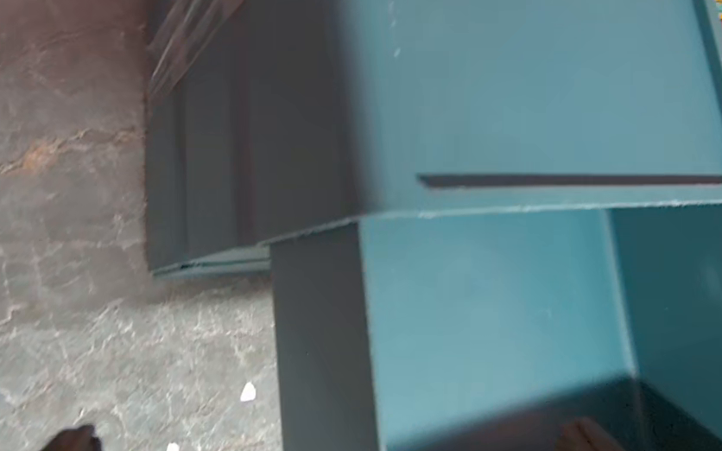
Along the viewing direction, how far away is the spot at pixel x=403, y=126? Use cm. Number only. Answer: 14.8
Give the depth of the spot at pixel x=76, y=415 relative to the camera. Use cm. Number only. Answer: 30.0
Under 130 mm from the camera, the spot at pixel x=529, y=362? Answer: no
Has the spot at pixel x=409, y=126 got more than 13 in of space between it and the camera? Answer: no
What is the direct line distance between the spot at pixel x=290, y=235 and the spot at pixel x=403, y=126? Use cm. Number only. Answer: 4.6
